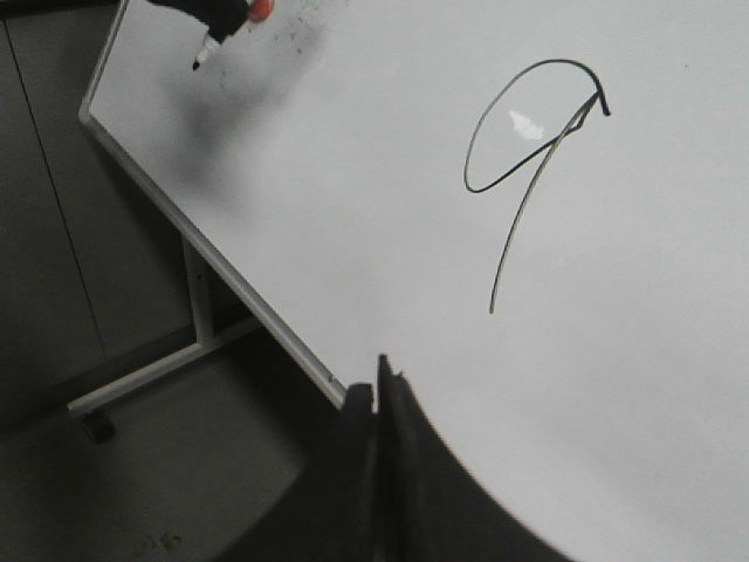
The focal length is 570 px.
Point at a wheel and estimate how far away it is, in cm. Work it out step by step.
Position in the image: (97, 426)
Endpoints: (91, 412), (105, 441)
Apparent span = sqrt((105 - 91)^2 + (441 - 412)^2) = 32 px
Physical span ≈ 6.6 cm
Distance from the camera = focal length * physical span / apparent span = 570 * 6.6 / 32 = 117.6 cm
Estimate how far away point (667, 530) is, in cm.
33.0
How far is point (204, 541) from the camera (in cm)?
106.9
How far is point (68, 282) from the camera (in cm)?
102.3
